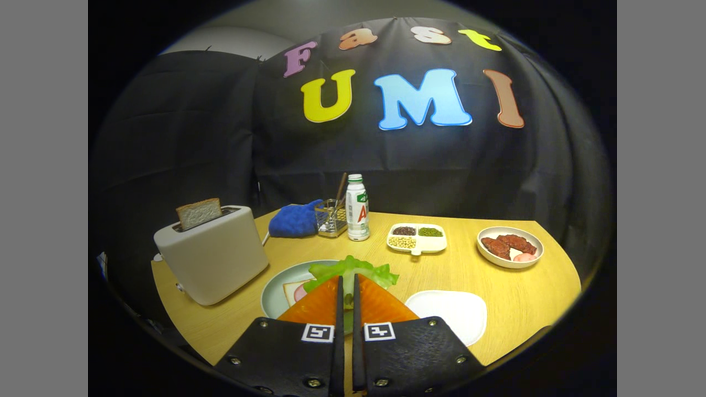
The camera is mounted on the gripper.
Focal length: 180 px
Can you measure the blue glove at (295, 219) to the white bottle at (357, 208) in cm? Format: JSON {"value_cm": 21.3}
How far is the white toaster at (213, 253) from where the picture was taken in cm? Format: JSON {"value_cm": 22.7}
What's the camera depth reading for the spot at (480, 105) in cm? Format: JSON {"value_cm": 43.8}
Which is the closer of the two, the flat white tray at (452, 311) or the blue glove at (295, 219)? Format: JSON {"value": "flat white tray"}
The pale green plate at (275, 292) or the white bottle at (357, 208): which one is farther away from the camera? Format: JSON {"value": "white bottle"}
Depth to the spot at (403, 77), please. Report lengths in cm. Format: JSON {"value_cm": 53.1}
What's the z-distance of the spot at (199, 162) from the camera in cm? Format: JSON {"value_cm": 70.0}
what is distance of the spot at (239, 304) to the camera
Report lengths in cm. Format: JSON {"value_cm": 23.0}
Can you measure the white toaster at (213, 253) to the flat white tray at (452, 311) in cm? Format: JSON {"value_cm": 40.9}
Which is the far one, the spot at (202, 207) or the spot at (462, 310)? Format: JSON {"value": "spot at (202, 207)"}
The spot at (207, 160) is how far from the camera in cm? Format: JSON {"value_cm": 73.9}
